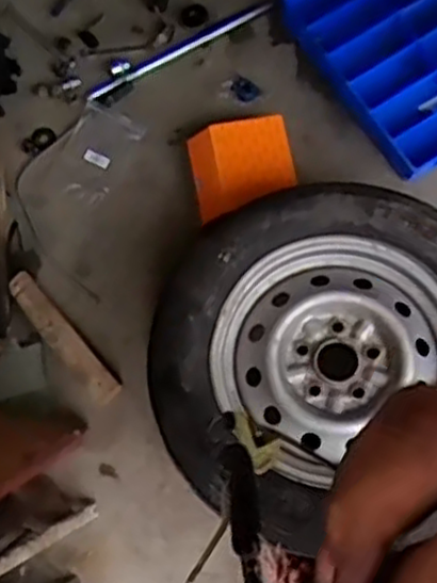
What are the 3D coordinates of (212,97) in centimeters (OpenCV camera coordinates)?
(-1.2, -37.5, 153.4)

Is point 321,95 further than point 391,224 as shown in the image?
Yes

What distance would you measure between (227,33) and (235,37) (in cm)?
1.8

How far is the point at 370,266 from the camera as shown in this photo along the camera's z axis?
1247 mm

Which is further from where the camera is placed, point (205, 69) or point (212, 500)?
point (205, 69)

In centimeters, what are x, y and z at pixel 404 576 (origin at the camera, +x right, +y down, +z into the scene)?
(4.4, 6.7, 17.8)

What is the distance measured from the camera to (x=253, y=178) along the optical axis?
1.46m

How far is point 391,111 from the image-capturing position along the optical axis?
1.52m

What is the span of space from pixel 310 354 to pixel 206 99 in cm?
58.4

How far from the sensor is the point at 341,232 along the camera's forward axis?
123.2 cm

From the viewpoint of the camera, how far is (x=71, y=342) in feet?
4.48

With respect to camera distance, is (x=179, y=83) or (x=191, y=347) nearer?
(x=191, y=347)

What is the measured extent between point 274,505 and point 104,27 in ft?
3.22

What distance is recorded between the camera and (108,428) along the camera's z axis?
133.4 centimetres

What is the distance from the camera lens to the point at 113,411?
1.34 metres

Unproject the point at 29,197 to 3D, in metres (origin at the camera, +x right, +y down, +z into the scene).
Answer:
(-0.361, -0.178, 1.481)

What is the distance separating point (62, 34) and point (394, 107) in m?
0.67

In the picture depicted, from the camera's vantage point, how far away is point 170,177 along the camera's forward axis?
4.846ft

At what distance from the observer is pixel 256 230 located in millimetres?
1211

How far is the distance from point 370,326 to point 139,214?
504 mm

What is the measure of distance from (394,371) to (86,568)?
2.014 feet
